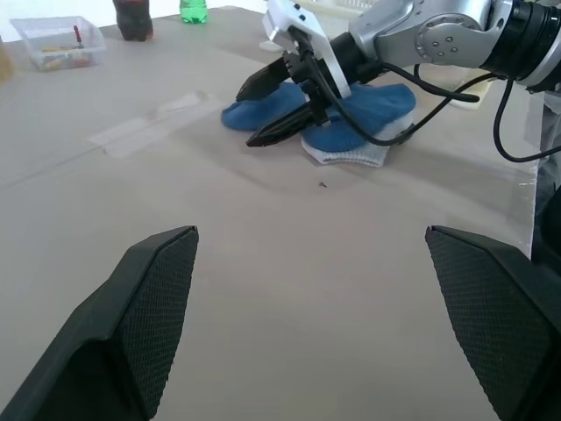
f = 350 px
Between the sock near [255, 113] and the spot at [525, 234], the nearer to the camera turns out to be the spot at [525, 234].
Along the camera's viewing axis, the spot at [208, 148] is 35.3 centimetres out.
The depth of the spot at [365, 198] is 30.4 centimetres.
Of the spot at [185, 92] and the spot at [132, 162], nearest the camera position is the spot at [132, 162].
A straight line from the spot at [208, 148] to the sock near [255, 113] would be 7.4 centimetres long.
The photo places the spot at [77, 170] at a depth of 31.0 centimetres.
